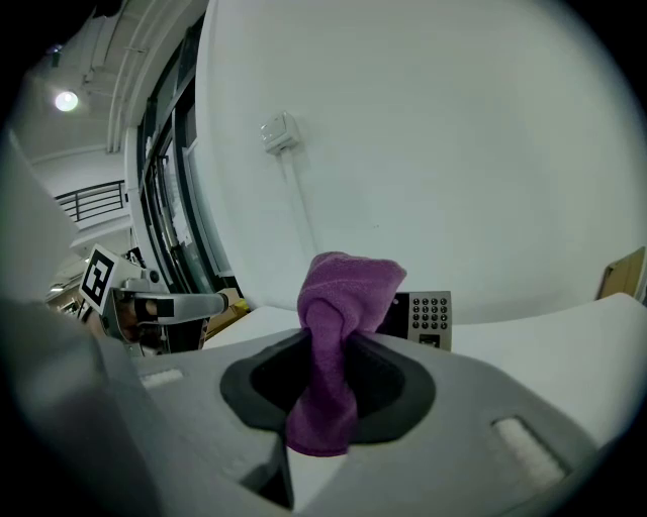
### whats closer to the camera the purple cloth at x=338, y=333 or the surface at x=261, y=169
The purple cloth at x=338, y=333 is nearer.

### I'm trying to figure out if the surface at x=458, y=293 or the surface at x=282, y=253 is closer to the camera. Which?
the surface at x=458, y=293

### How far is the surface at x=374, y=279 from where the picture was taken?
I'd say 0.101 m.

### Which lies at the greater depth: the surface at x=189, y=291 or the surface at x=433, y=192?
The surface at x=189, y=291, by depth.

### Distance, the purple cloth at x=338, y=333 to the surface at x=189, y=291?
I get 2.327 m.

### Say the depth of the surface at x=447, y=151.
0.221 m from the camera.

